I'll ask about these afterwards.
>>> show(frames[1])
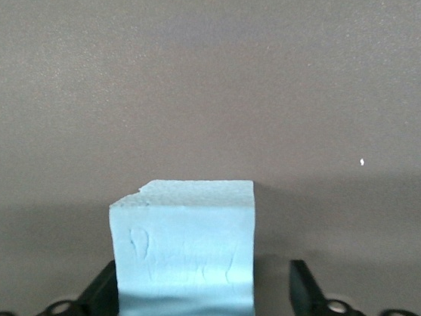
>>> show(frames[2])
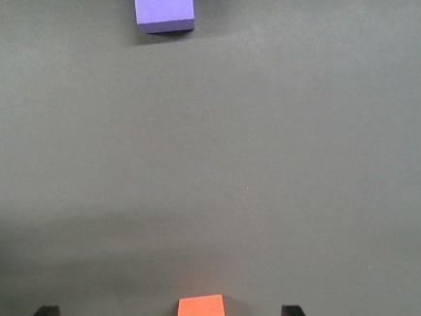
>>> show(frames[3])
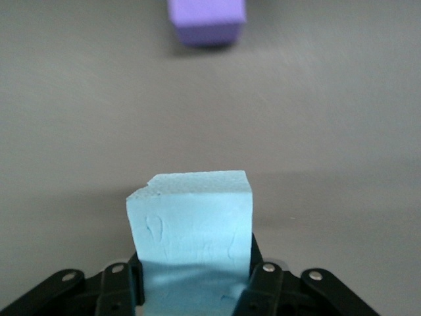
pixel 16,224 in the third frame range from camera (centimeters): 30.1
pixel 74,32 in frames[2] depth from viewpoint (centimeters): 46.0
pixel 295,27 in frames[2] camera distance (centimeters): 46.6
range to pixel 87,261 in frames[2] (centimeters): 50.5
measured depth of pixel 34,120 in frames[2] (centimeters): 47.4
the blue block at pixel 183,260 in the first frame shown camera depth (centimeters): 11.3
